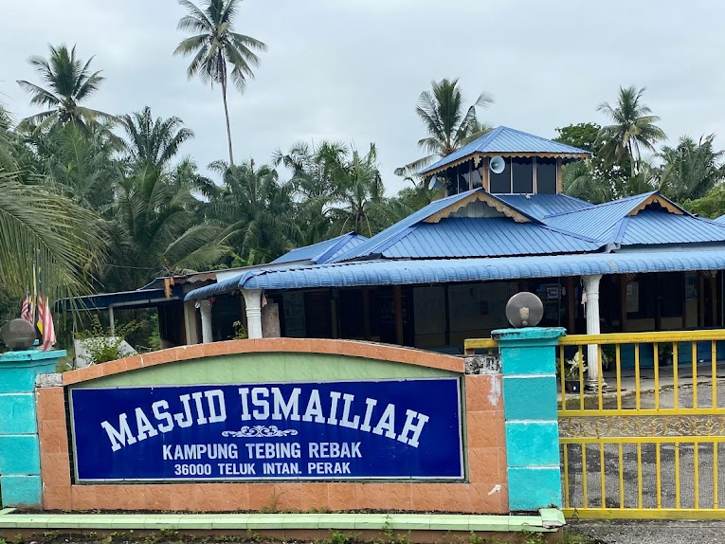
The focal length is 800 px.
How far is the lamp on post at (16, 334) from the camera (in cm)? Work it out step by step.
Opposite edges: (1, 334), (36, 334)
Actual span ~ 26.3 cm
Span in the image = 36 - 1 = 35 px
Depth = focal length * actual span / span in the image = 800 * 26.3 / 35 = 601.1 cm
